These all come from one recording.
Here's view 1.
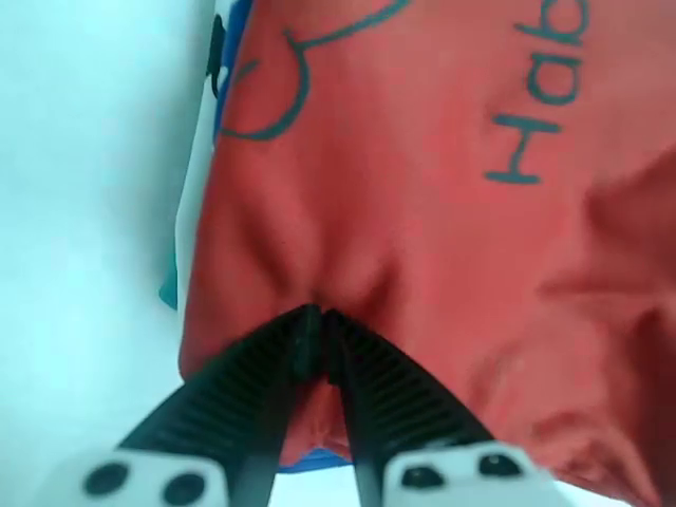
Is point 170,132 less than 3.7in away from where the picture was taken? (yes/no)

No.

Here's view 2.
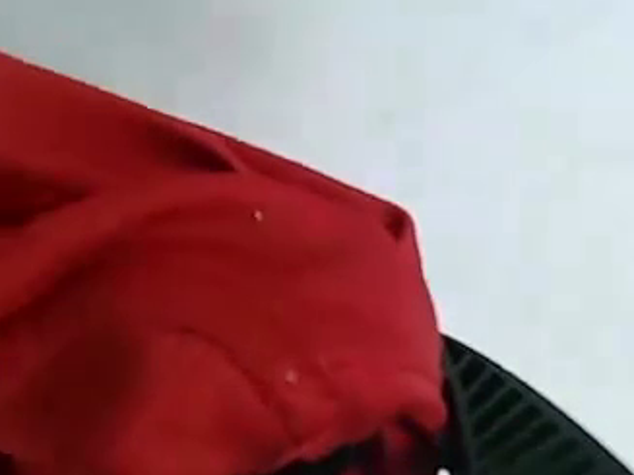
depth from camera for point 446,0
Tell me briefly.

That's 10.1in.

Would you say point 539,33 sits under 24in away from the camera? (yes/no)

Yes.

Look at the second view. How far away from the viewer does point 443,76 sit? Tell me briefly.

Around 10.1in.

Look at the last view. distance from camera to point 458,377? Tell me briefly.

Maybe 5.1in.

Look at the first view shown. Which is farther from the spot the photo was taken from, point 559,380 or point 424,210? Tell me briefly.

Point 559,380 is farther.

